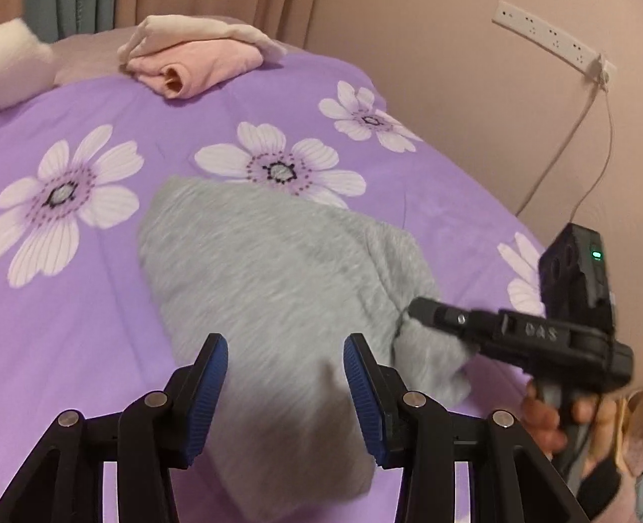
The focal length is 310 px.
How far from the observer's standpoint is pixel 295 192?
1.210 ft

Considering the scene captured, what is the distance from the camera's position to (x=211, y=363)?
0.099m

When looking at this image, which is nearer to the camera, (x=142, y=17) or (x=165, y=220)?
(x=165, y=220)

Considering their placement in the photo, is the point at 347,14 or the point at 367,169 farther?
the point at 347,14

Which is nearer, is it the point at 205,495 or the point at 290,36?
the point at 205,495

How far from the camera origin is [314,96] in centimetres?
56.4

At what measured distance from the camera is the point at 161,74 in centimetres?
38.6

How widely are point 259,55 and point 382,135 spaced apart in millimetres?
291

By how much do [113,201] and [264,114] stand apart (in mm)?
296

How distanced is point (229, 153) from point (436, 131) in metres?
0.842

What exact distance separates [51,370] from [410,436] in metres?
0.243

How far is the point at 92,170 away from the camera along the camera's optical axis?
0.993 ft

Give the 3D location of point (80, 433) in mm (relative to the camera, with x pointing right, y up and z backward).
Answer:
(-60, -45, -52)

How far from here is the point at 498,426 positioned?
0.215 ft

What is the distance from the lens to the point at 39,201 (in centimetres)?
25.0

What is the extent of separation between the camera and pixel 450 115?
0.899 metres

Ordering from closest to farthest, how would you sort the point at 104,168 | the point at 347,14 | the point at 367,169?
1. the point at 104,168
2. the point at 367,169
3. the point at 347,14

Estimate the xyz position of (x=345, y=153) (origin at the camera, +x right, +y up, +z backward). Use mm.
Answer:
(41, 172, -474)

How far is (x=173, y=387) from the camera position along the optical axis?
8.0 cm

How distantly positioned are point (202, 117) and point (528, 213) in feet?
2.992

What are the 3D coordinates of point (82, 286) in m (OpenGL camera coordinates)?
(-0.207, -0.022, -0.211)

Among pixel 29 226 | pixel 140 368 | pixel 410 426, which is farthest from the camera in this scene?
pixel 29 226

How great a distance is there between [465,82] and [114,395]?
1115mm
